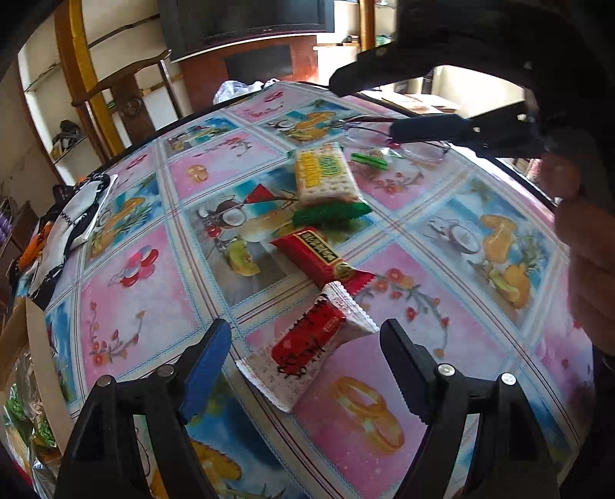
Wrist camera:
Operator: Can you estimate how far the point at (x=235, y=67) is from the point at (x=353, y=263) (inches)? Leave out the unit.
Robot: 63.6
Operator: What is the direct line distance between the point at (x=243, y=203) and the glossy red foil bar at (x=319, y=255) (inches)? Leave out the unit.
Robot: 4.0
Operator: Check: the glossy red foil bar at (x=319, y=255) nearer than 10 in to camera?
Robot: Yes
Operator: In terms of distance to the camera, which is greater: the point at (x=343, y=69) or the point at (x=353, y=263)?
Robot: point at (x=353, y=263)
Operator: From where this photo was taken, how far away is the white crimp-edged candy wrapper at (x=308, y=347) (inches)? Leave out the unit.
Robot: 4.3
Operator: Compared to the point at (x=361, y=230), how much farther from the lens is the point at (x=243, y=203) (inches)? Leave out the unit.
Robot: 1.1
Operator: The white crimp-edged candy wrapper at (x=308, y=347) from the point at (x=361, y=230), distance (inches)? Leave out the unit.
Robot: 4.1
